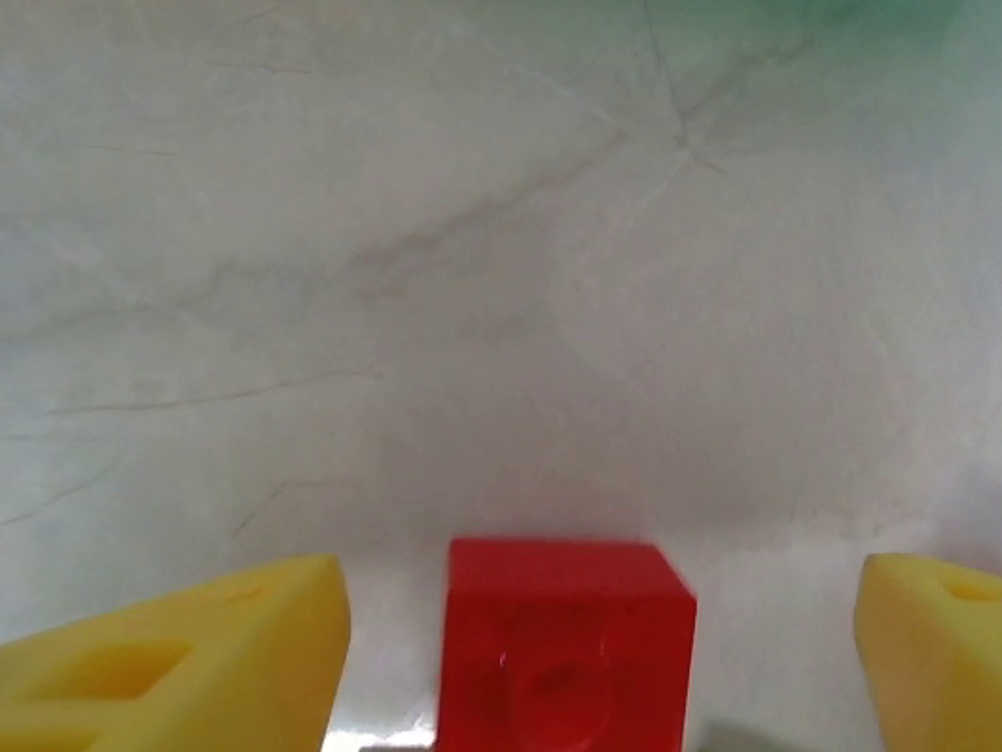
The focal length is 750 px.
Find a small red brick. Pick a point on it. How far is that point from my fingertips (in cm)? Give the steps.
Where the fingertips would meet: pixel (601, 594), depth: about 9.3 cm
Small red brick: pixel (571, 662), depth: about 9.4 cm
Forward = object depth - fingertip depth = 9.4 - 9.3 = 0.1 cm
Right of the fingertips: about -0.4 cm
Down from the fingertips: about 0.9 cm
Total distance = sqrt(forward^2 + right^2 + down^2) = sqrt(0.1^2 + (-0.4)^2 + 0.9^2) = 1.0 cm
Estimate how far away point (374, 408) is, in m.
0.11
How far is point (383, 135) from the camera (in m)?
0.11
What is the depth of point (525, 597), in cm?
9.2
